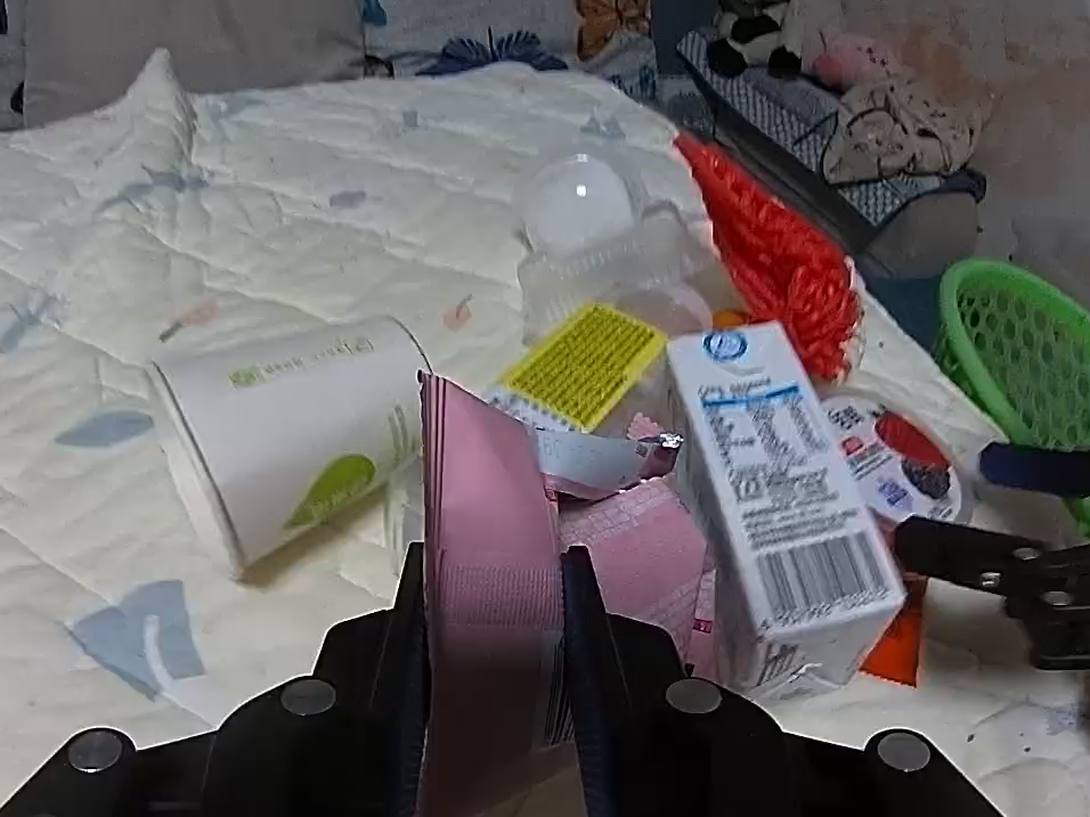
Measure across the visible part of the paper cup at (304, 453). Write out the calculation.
Real span ~ 6.0 cm
Edges: (281, 337), (320, 527)
Apparent span = sqrt((320 - 281)**2 + (527 - 337)**2) = 194 px
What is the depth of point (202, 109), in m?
0.490
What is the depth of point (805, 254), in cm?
24.6
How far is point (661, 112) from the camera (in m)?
1.331
